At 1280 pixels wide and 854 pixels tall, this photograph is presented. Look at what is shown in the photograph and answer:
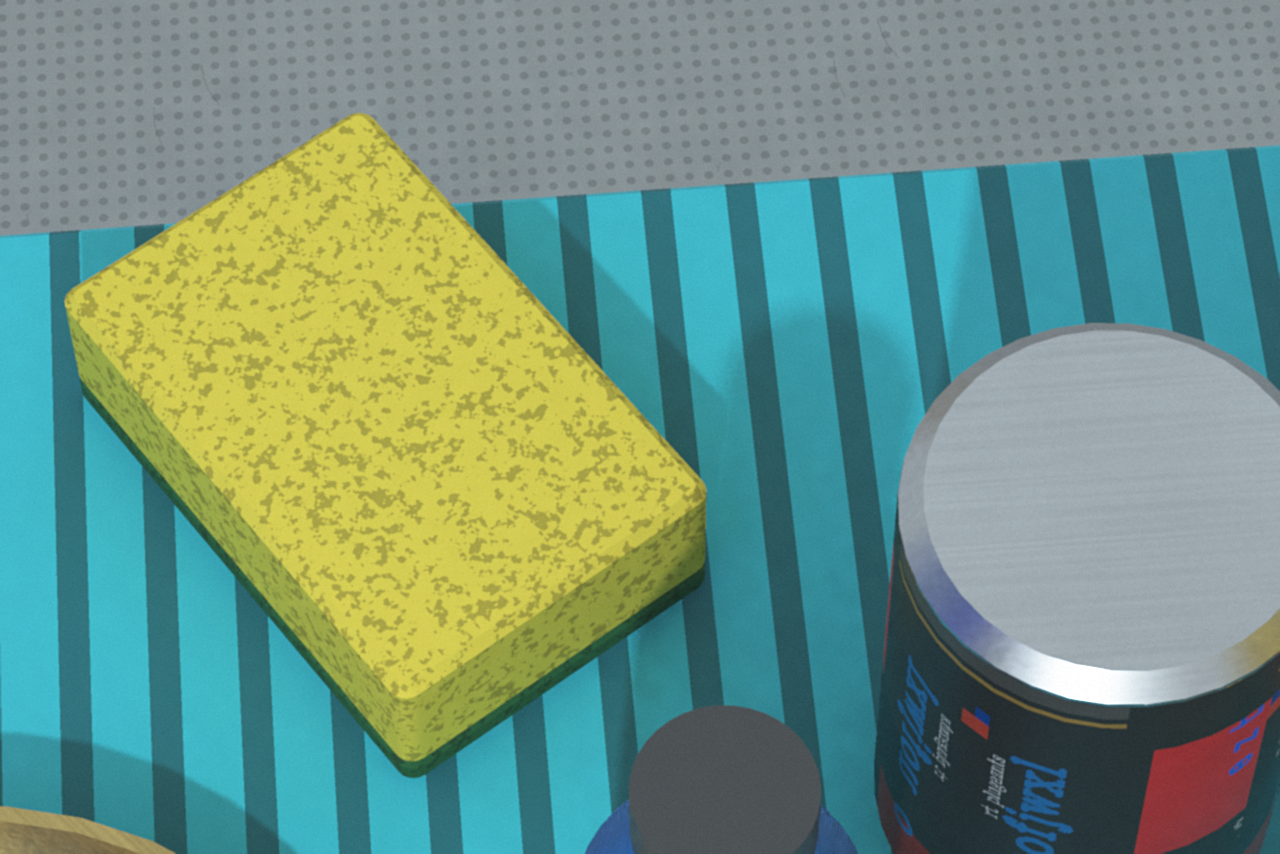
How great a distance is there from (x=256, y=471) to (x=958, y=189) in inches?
6.48

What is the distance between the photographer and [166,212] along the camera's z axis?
2.01m

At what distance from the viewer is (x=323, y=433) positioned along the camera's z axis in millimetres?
886

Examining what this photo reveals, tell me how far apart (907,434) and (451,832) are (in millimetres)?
123

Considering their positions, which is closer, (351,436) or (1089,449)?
(1089,449)

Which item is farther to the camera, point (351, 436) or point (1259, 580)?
point (351, 436)

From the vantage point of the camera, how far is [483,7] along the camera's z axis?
206.0 centimetres

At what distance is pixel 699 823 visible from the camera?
735 millimetres

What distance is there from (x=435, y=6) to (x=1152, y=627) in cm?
131.1

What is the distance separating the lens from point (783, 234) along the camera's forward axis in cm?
95.0

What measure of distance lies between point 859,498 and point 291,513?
11.5cm

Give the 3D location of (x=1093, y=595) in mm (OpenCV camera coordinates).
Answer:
(75, 28, 782)

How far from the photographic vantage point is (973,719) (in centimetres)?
80.0

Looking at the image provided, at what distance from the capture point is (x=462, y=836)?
0.88 metres

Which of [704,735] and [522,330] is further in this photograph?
[522,330]

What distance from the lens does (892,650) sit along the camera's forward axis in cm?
82.5

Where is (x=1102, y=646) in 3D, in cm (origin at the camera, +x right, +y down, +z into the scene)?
(7.6, 3.6, 77.7)

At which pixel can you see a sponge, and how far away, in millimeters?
[389,442], 885 millimeters
